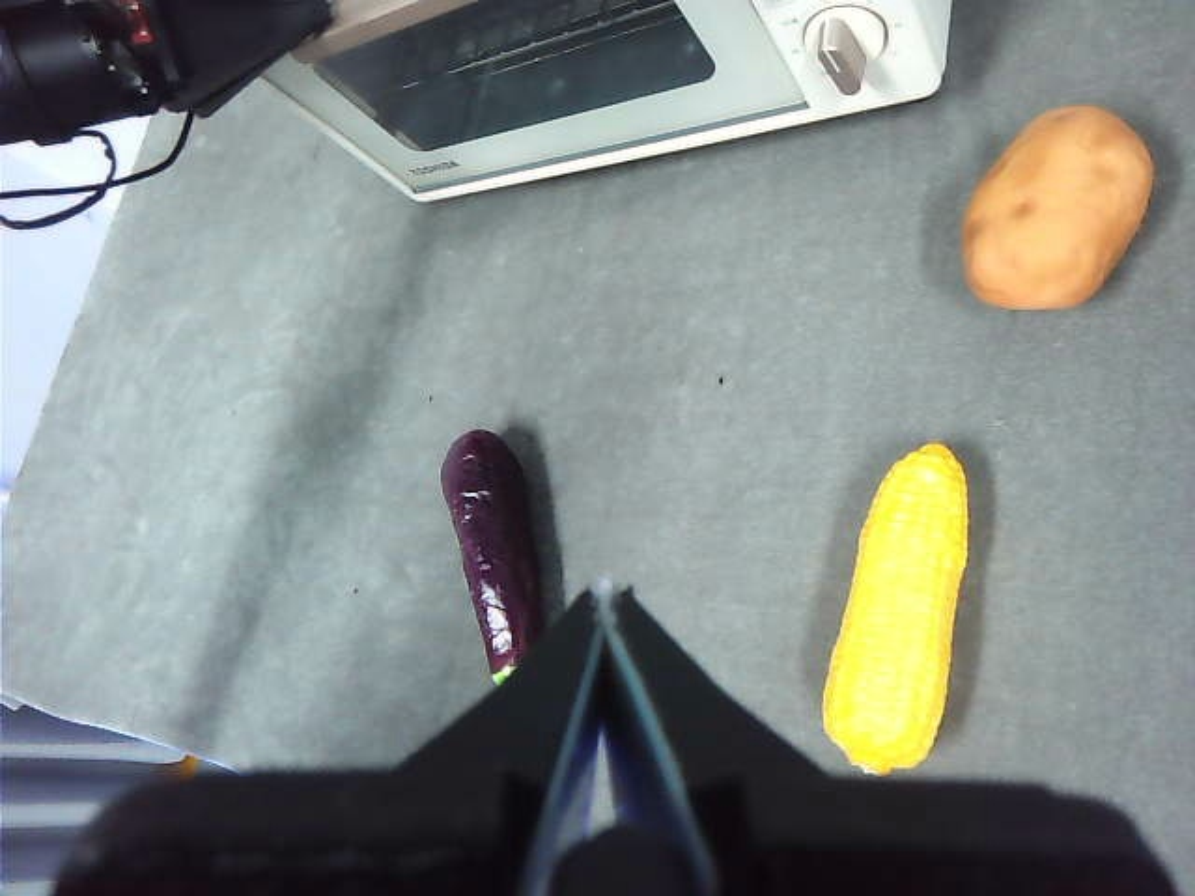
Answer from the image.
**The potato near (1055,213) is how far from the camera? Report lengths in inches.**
about 13.1 inches

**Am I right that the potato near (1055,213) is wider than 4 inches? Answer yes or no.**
no

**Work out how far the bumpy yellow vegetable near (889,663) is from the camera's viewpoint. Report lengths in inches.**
about 12.6 inches

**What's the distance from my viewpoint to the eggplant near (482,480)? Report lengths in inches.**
about 18.4 inches

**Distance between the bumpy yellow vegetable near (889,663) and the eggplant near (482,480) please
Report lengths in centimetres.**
about 23.9 centimetres

